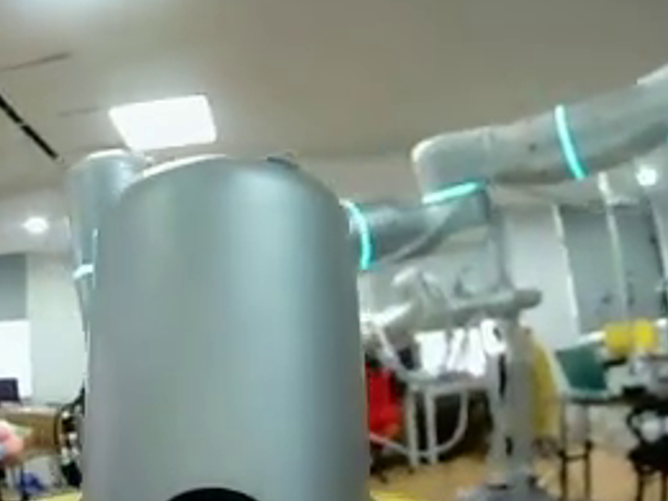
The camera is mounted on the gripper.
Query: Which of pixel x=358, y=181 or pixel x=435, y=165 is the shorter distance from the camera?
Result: pixel x=435, y=165
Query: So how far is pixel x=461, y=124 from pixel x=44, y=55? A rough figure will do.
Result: 2.9 metres or so.
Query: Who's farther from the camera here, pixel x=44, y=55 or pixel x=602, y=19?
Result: The more distant is pixel x=602, y=19.
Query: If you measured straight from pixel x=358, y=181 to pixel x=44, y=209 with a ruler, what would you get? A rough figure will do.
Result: They're about 2.7 metres apart.
